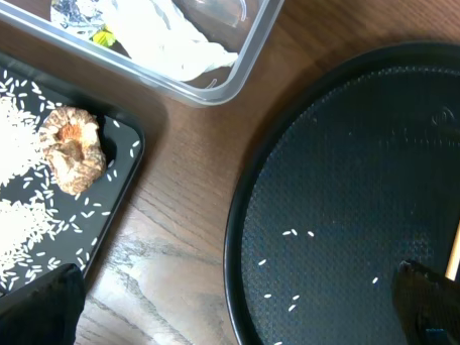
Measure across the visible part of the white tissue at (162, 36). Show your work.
Real size ~ 5.1 cm
Edges: (140, 64), (181, 13)
Apparent size = sqrt((181 - 140)**2 + (64 - 13)**2) = 65 px
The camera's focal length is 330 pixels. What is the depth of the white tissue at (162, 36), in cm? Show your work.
Distance = focal length * real size / apparent size = 330 * 5.1 / 65 = 25.9 cm
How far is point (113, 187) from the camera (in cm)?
25.9
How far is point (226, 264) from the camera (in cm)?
26.6
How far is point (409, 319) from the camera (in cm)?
8.8
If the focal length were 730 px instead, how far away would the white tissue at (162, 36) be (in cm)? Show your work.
Distance = focal length * real size / apparent size = 730 * 5.1 / 65 = 57.3 cm
